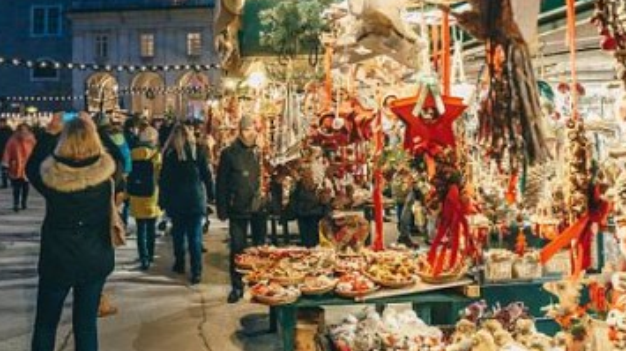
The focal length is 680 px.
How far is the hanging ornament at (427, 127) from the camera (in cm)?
307.6
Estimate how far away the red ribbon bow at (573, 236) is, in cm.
231.2
